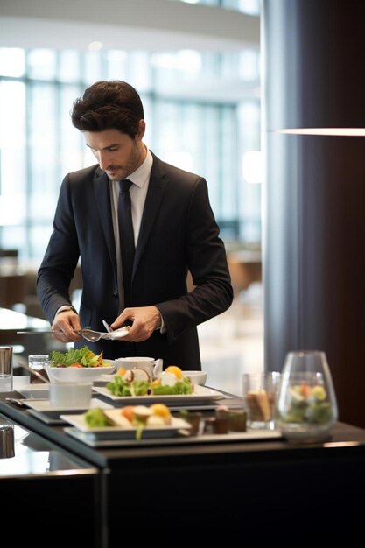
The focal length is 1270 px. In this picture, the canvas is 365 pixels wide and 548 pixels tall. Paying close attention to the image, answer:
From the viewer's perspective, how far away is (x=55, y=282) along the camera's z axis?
15.0 ft

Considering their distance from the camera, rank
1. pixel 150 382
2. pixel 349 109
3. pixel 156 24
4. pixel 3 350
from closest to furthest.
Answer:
1. pixel 150 382
2. pixel 3 350
3. pixel 349 109
4. pixel 156 24

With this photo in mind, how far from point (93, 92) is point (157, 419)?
6.03ft

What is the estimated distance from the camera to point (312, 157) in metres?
6.11

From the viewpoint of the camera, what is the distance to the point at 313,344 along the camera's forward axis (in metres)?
6.21

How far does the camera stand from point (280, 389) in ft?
8.05

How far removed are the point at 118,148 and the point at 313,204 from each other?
2.16 m

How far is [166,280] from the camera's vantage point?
14.5 ft

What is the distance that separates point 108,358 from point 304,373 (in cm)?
196

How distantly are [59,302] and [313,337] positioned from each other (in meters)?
2.20

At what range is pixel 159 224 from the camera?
14.5 feet

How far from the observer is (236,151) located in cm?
2576

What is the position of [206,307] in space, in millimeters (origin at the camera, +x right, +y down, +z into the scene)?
(79, 112, 4246)

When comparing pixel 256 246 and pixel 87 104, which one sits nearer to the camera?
pixel 87 104

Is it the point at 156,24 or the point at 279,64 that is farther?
the point at 156,24

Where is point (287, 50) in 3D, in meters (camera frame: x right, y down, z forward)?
(0.51, -1.08, 6.16)

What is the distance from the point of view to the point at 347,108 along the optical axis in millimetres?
5881

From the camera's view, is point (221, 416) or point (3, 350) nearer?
point (221, 416)

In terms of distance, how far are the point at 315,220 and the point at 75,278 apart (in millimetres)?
7611

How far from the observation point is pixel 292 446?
2.44 metres

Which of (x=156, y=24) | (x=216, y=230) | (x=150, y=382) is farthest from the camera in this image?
(x=156, y=24)

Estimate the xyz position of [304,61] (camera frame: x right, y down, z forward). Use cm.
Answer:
(58, -101, 607)

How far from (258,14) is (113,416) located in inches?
467
